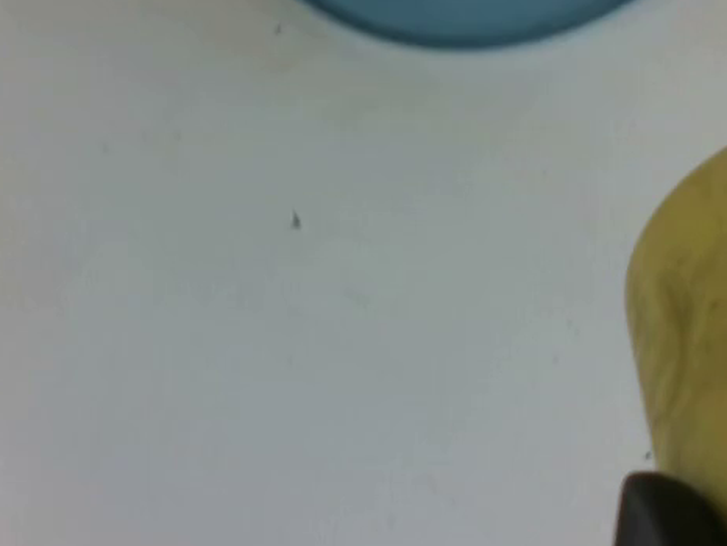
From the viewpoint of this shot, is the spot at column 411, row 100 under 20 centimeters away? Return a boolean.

False

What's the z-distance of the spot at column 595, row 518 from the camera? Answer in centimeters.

30.3 centimeters.

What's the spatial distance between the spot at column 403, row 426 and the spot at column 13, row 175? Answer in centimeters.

18.0 centimeters.

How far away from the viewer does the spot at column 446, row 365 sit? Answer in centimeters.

32.0 centimeters.

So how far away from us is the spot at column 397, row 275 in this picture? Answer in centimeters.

33.0 centimeters.

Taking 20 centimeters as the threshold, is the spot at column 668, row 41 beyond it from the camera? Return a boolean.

True

